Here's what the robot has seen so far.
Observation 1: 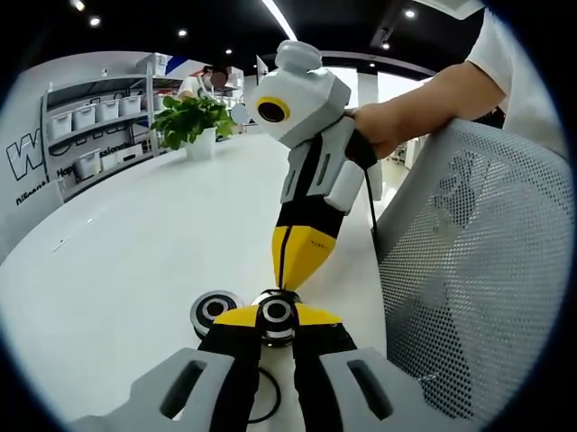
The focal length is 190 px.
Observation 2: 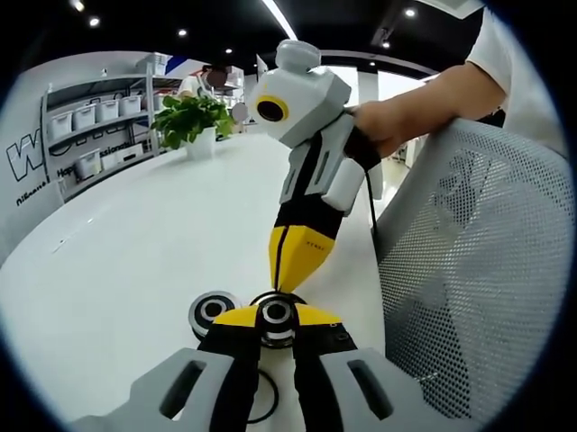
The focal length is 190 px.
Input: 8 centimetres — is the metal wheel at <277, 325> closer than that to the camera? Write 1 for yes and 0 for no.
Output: 0
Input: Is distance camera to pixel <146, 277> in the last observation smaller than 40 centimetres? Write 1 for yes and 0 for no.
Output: 1
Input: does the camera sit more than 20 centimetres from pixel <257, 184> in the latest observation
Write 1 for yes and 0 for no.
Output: 1
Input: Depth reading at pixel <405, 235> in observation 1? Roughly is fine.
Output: The camera is 20 centimetres from pixel <405, 235> in observation 1.
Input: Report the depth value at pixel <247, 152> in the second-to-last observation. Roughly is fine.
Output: I'd estimate 77 centimetres.
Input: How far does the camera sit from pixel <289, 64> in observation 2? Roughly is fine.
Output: Estimated at 11 centimetres.
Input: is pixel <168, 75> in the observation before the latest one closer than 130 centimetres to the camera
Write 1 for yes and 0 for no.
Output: 0
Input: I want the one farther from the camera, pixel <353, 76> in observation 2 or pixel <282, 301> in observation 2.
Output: Pixel <353, 76> in observation 2 sits farther back.
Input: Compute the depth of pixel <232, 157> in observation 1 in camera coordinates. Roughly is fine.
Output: I'd estimate 69 centimetres.
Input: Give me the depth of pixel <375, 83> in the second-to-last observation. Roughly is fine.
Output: It's roughly 415 centimetres from the lens.
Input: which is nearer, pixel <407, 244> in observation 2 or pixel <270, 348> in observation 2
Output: Pixel <270, 348> in observation 2, by the look of it.
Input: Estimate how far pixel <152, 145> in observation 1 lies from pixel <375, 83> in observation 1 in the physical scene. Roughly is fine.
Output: 586 centimetres or so.
